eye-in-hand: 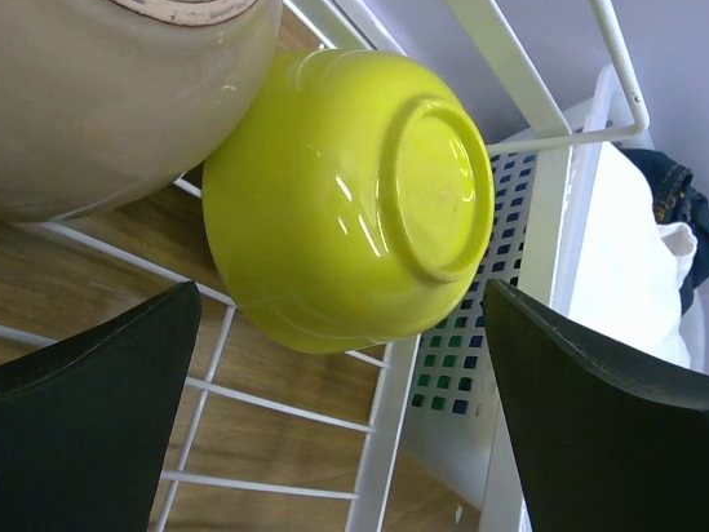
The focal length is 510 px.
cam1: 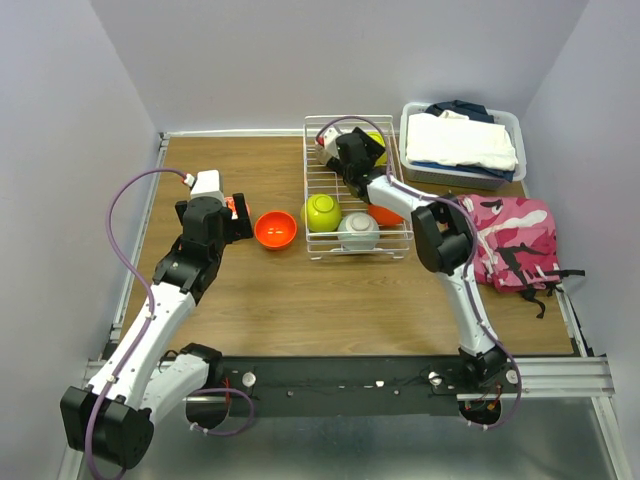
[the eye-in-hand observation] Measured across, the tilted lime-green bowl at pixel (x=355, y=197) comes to 9.9 cm.
